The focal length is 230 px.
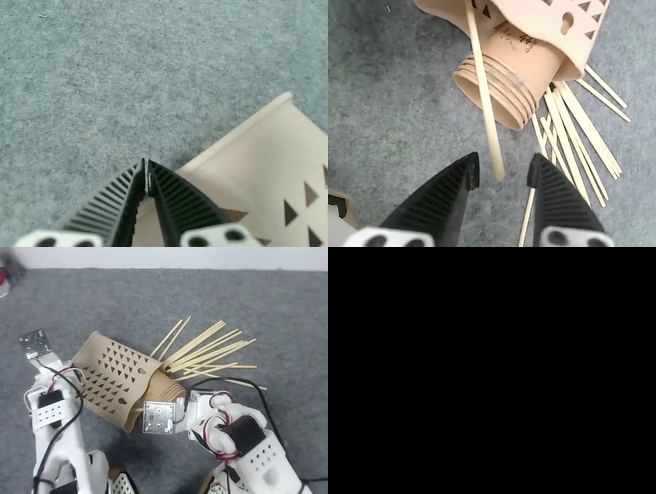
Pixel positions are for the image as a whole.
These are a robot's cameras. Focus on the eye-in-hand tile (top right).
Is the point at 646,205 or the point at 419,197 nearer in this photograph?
the point at 419,197

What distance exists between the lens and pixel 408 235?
72mm

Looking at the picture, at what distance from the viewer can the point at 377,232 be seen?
71 mm

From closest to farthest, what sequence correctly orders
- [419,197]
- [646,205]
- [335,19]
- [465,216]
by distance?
[419,197] < [335,19] < [465,216] < [646,205]

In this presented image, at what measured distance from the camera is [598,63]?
0.317 meters

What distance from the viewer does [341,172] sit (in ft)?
0.650

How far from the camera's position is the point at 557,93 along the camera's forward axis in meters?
0.287

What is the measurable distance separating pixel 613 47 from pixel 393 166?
0.320 metres

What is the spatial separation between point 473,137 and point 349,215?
0.131m

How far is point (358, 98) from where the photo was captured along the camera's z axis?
198mm

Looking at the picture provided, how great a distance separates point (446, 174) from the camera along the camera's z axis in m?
0.110

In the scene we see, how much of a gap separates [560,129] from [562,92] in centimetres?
4.6

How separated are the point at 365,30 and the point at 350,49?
19mm

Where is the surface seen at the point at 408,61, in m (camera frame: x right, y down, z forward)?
(-0.074, -0.054, 0.211)

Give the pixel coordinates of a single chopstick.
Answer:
(482, 92)

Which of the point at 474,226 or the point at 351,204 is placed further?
the point at 474,226

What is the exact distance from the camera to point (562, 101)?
29.2 centimetres

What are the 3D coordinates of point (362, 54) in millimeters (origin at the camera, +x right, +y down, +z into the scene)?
(-107, -56, 195)
